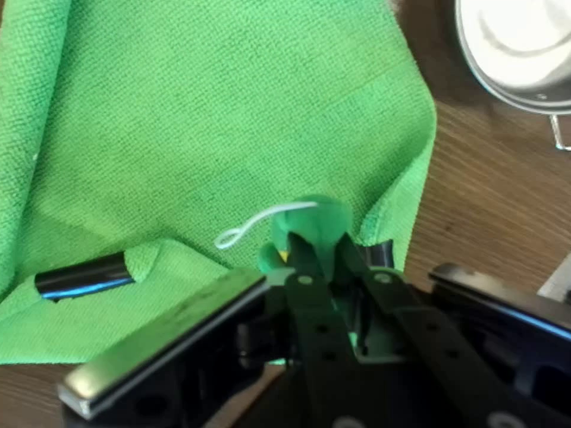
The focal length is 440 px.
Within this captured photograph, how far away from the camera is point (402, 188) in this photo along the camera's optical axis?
21.8 centimetres

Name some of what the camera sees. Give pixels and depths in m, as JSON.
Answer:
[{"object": "toy", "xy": [313, 220], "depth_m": 0.169}, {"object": "black strip", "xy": [84, 277], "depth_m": 0.219}]

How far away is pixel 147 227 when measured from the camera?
0.224 meters

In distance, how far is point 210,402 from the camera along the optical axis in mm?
94

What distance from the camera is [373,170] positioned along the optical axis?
0.224 metres

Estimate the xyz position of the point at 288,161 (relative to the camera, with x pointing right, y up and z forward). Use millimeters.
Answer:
(1, 26, 219)

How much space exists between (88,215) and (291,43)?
13.3 centimetres

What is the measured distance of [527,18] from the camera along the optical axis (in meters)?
0.204

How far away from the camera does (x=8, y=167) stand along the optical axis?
0.194 metres

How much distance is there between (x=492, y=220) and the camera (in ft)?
0.800

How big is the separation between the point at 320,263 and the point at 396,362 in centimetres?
5.2

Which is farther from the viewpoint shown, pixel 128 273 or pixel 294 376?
pixel 128 273

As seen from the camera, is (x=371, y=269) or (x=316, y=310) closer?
(x=316, y=310)

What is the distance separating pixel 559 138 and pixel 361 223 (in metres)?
0.105

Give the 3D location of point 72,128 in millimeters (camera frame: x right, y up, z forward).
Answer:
(-104, 42, 205)

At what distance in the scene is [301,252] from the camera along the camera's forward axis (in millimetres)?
158

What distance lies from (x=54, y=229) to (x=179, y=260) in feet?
0.221

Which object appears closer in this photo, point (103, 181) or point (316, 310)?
point (316, 310)
